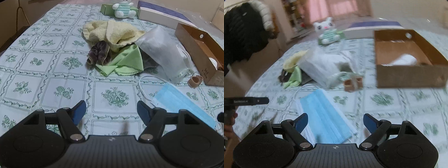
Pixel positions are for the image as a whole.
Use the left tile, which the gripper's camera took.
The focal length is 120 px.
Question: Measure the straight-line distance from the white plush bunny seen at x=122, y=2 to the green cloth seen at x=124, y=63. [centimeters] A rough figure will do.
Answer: 38 cm

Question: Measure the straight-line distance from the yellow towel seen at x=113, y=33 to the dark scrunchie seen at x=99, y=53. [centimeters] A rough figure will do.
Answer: 6 cm

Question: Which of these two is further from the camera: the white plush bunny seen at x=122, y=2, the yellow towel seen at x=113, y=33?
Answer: the white plush bunny

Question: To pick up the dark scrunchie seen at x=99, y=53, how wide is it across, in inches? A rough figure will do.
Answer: 2 in

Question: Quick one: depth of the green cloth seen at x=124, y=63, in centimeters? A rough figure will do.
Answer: 28 cm

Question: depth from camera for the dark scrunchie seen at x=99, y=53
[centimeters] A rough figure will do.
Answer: 26 cm

